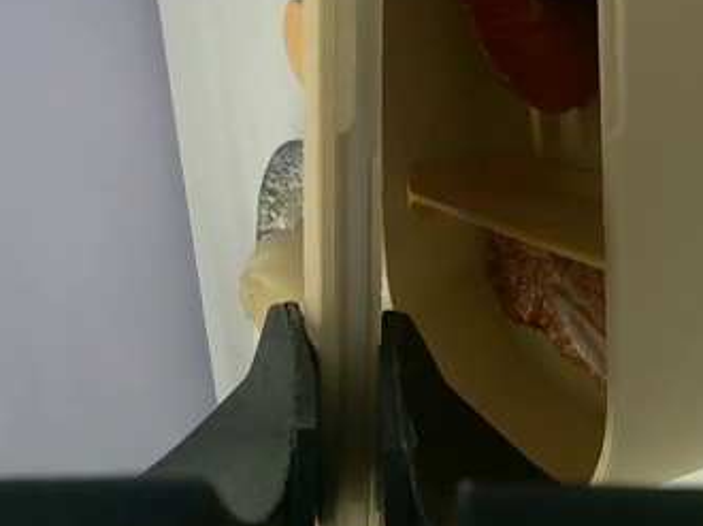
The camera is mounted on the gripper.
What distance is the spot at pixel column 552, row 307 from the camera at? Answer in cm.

Roughly 20.9 centimetres.

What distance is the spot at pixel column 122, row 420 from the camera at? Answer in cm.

Roughly 92.8 centimetres.

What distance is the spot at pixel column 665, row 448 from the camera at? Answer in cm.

Roughly 14.8 centimetres.

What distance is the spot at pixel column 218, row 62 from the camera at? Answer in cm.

Roughly 61.1 centimetres.

